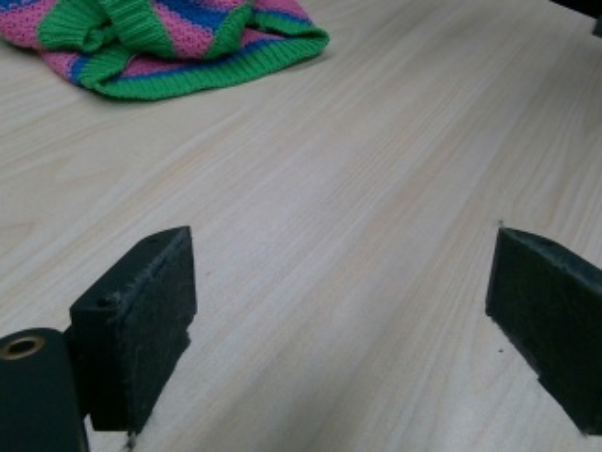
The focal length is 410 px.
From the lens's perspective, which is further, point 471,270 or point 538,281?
point 471,270

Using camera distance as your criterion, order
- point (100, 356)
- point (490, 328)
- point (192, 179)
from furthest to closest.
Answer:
point (192, 179), point (490, 328), point (100, 356)

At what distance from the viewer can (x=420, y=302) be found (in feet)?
0.53

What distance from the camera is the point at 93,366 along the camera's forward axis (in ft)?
0.22

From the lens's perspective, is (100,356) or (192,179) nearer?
(100,356)

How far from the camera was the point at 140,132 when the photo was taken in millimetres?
200

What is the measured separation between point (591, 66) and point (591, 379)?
0.34m

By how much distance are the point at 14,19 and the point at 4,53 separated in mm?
22

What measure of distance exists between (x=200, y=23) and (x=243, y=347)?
0.580 feet

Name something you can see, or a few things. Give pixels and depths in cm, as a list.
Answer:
- hat [157,36]: 21.7 cm

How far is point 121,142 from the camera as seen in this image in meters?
0.19

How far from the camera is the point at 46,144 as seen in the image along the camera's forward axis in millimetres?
187

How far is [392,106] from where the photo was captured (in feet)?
0.79

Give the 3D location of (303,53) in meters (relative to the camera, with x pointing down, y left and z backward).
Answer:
(-0.106, -0.002, -0.252)

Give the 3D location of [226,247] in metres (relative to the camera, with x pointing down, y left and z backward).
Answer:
(0.009, 0.030, -0.167)

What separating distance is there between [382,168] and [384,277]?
65mm

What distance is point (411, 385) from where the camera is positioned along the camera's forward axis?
0.14 m

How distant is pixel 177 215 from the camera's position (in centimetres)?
17.3
